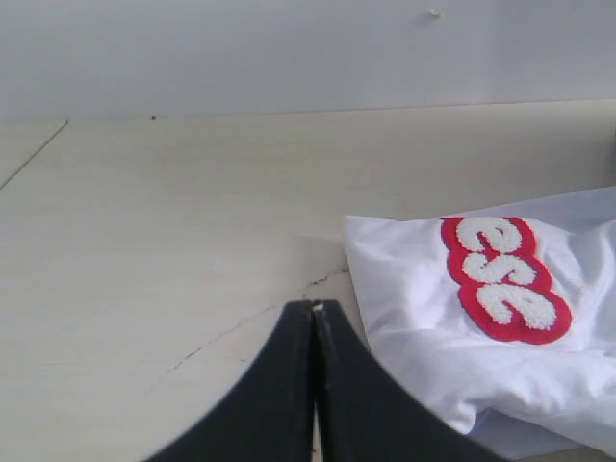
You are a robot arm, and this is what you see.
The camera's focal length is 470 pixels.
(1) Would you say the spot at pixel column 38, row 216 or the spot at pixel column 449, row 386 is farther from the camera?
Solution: The spot at pixel column 38, row 216.
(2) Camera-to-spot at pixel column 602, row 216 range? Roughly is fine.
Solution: 43 cm.
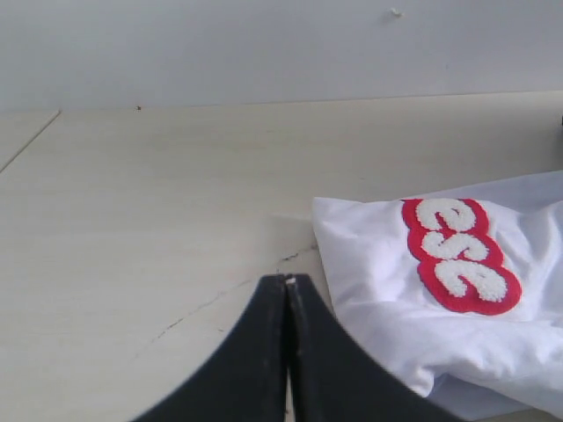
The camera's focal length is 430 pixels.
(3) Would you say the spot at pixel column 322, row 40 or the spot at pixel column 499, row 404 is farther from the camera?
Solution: The spot at pixel column 322, row 40.
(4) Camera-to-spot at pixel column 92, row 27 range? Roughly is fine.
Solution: 63 cm.
